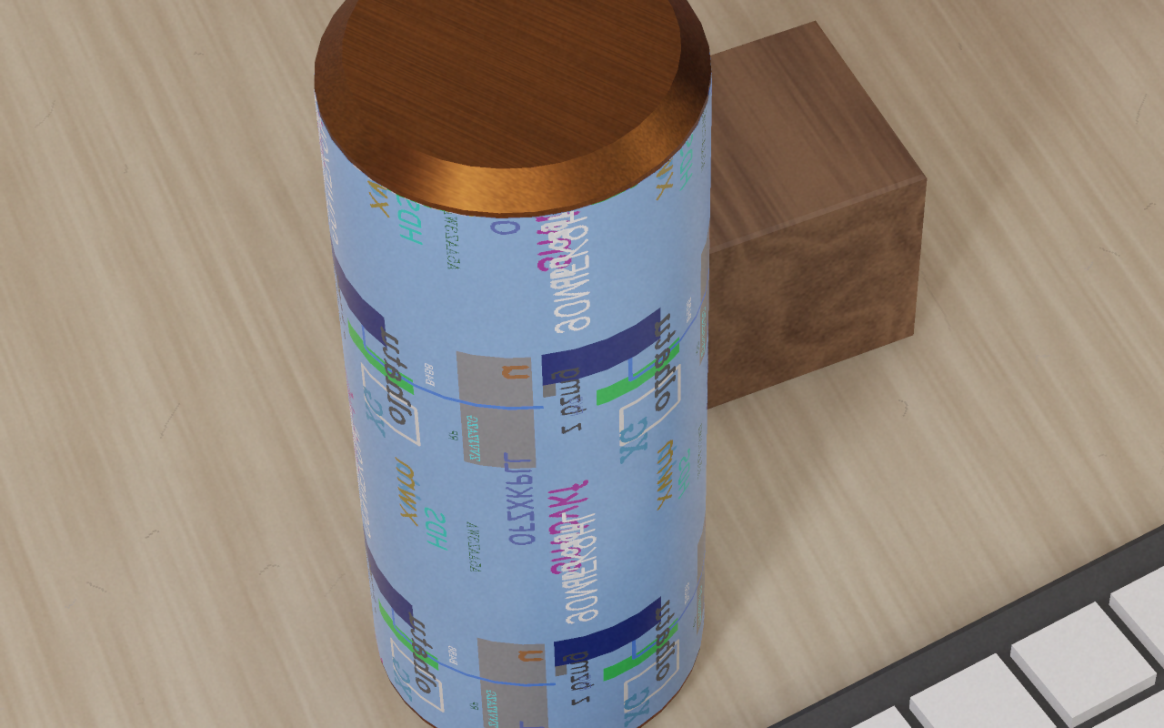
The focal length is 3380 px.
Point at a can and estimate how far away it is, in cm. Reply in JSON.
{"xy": [525, 346], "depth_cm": 45.3}
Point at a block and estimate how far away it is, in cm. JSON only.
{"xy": [804, 217], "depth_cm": 55.3}
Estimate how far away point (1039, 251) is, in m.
0.60
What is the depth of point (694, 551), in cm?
51.6
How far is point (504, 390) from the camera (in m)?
0.46
